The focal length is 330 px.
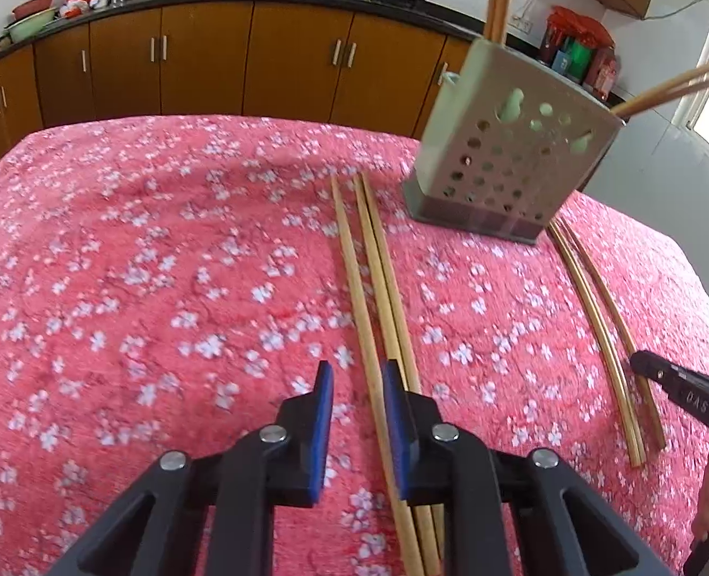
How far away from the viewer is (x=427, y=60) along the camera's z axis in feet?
3.609

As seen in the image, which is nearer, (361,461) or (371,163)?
(361,461)

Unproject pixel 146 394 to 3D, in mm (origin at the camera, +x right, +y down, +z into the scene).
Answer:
(-94, 47, 122)

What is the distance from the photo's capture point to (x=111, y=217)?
0.179m

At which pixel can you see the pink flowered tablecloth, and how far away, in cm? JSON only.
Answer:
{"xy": [146, 289], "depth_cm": 15.4}

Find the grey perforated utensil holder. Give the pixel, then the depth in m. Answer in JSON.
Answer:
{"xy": [506, 166], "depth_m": 0.208}

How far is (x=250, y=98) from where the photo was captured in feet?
3.837

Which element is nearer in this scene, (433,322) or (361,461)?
(361,461)

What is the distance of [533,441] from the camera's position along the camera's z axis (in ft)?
0.484

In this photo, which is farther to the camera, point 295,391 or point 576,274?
point 576,274

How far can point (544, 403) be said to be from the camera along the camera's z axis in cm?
16.3

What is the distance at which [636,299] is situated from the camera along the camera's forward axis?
0.271 metres

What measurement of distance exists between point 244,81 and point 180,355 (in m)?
1.358

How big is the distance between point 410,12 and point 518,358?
1.393 m

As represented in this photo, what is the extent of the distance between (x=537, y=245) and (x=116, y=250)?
13.33 inches

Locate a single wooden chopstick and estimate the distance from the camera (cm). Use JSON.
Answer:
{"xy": [355, 284], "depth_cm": 18.6}

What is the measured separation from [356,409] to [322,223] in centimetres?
12.6

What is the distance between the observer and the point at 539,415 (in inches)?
6.23

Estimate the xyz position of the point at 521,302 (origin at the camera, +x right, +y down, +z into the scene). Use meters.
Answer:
(0.118, 0.010, 0.213)

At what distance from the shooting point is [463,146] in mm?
197
